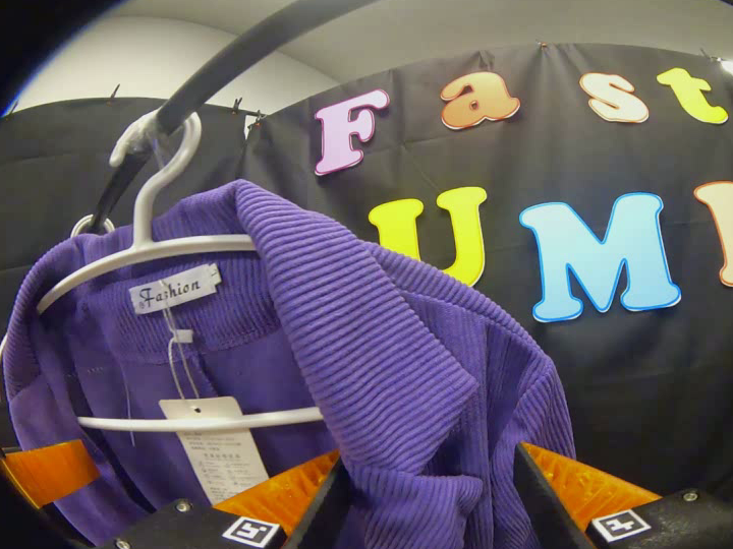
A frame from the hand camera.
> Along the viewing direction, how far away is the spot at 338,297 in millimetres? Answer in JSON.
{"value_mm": 125}
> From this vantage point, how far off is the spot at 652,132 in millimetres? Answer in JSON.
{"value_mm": 564}
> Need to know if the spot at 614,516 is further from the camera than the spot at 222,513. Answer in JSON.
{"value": false}
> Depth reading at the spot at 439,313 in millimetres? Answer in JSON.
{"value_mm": 160}
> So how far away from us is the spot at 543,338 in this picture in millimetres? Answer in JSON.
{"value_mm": 701}
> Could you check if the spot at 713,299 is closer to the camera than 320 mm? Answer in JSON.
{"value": false}
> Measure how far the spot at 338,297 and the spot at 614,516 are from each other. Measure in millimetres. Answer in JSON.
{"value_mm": 128}
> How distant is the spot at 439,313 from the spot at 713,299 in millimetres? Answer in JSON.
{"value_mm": 885}
